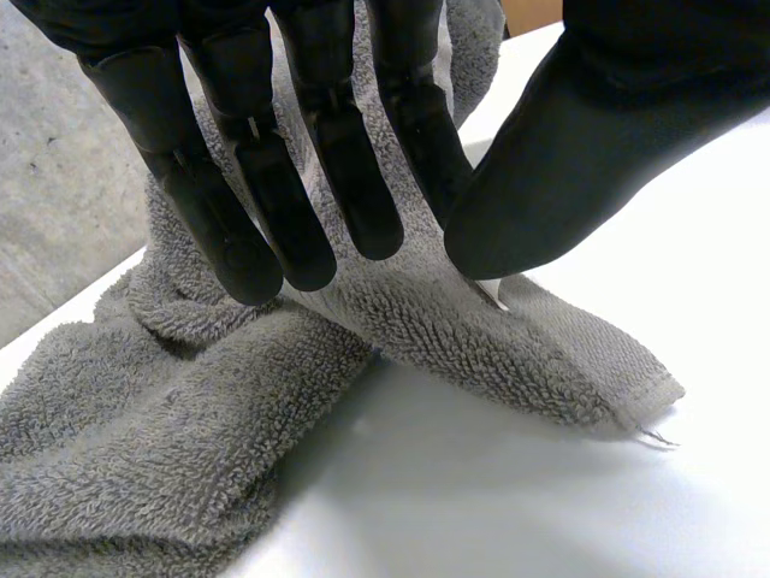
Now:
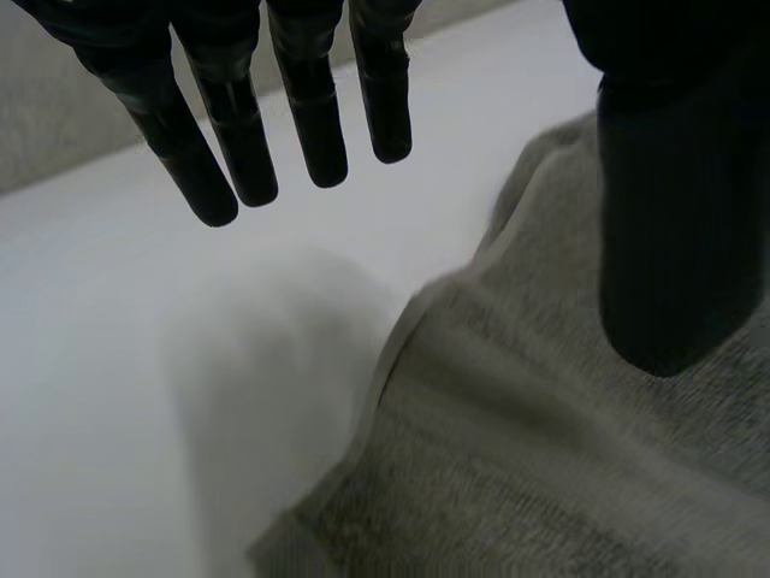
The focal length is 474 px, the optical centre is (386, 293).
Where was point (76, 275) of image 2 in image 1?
out of view
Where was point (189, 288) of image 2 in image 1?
out of view
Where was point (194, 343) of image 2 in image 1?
out of view
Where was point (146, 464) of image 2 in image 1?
out of view
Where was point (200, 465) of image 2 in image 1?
out of view
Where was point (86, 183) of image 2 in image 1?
out of view
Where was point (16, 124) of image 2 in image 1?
out of view
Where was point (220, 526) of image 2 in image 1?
out of view
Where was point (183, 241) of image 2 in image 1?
out of view
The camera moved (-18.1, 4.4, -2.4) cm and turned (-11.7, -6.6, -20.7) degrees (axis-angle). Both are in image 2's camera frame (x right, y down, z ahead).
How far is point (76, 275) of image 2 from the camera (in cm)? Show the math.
Same point in image 1: out of view, so can't triangulate
Depth ≈ 37.8 cm
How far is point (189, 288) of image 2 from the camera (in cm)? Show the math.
Same point in image 1: out of view, so can't triangulate
Depth ≈ 34.3 cm
